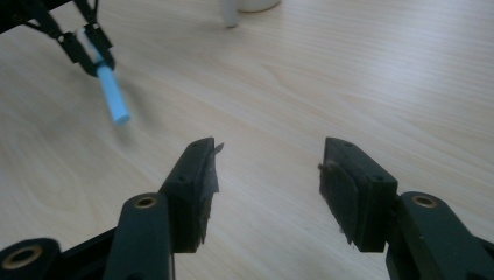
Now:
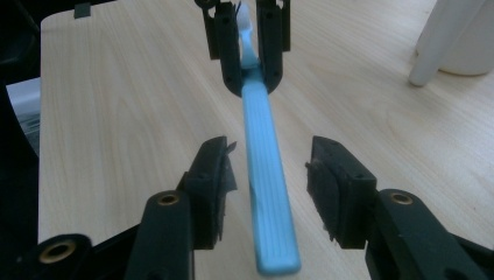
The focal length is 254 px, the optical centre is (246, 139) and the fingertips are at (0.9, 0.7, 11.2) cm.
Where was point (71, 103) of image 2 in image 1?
out of view
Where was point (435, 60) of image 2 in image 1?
[230, 4]
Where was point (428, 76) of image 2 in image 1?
[233, 17]
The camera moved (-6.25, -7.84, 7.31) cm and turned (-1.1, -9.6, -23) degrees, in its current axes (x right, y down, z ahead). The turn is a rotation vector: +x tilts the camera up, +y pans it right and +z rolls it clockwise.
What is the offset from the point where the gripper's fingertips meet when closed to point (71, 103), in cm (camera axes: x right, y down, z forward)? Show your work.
Same point in image 1: out of view, so can't triangulate
Depth by eye ≈ 21.9 cm
Right of the camera = (x - centre x) * depth / focal length = (71 - 246) * 21.9 / 254 = -15.1 cm
Down from the camera = (y - centre y) * depth / focal length = (103 - 139) * 21.9 / 254 = -3.1 cm
From the fingertips = (right, down, depth) - fingertips = (-15.1, -3.1, 21.9) - (0.9, 0.7, 11.2) = (-16.0, -3.8, 10.7) cm
Between the fingers? no
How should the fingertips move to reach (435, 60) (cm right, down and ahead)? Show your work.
Same point in image 1: (230, 4)
Lens distortion: small
With the camera's turn undone = (230, 4) rotated by (1.1, 9.6, 23) degrees = (329, 8)
Parallax in x = 329 - 435 = -106 px
Pixels from centre = 329 - 246 = 83 px
Depth = (focal length * move right - pixels from centre * move ahead) / parallax = (254 * (-6.25) - 83 * 7.31) / (-106) = (-1587.5 - 606.73) / (-106) = -2194.23 / (-106) = 20.7 cm
Right of the camera ≈ 15.5 cm
Down from the camera ≈ -6.6 cm
From the fingertips = (right, down, depth) - fingertips = (15.5, -6.6, 20.7) - (0.9, 0.7, 11.2) = (14.6, -7.3, 9.5) cm
Between the fingers? no
